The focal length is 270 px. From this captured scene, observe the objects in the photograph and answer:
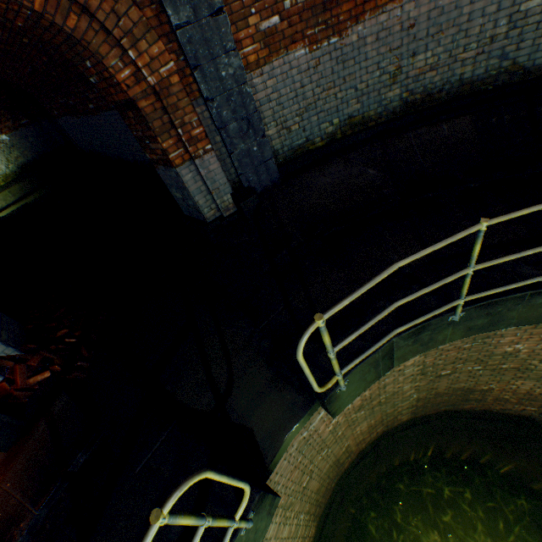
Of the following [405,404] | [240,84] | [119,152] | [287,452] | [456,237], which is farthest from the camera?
[119,152]

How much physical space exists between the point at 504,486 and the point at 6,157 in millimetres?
24914

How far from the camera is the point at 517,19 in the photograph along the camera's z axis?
3764 millimetres

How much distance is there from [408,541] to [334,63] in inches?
552

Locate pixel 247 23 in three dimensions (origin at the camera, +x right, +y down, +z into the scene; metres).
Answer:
(-0.31, -3.28, 3.59)

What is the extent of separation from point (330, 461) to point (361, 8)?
24.4 feet

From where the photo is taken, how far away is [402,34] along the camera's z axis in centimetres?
396

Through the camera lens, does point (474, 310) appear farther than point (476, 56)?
No

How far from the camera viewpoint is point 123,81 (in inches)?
134

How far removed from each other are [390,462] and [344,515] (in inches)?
105

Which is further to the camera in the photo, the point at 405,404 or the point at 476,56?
the point at 405,404

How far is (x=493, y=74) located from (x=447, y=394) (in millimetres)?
5860

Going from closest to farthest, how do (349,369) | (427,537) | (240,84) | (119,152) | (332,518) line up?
(349,369) < (240,84) < (332,518) < (119,152) < (427,537)

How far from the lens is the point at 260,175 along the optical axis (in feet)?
15.4

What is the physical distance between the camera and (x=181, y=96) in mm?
3672

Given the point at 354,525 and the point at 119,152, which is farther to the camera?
the point at 354,525

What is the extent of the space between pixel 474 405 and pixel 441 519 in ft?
21.9

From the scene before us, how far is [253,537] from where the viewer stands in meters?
2.47

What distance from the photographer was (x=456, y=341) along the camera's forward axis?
4.09m

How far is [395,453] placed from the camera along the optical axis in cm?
872

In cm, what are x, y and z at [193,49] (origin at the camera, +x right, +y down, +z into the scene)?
(-97, -277, 339)

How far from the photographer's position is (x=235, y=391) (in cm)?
336

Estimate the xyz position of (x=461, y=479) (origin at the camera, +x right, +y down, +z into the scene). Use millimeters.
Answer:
(6753, 7414, 9625)
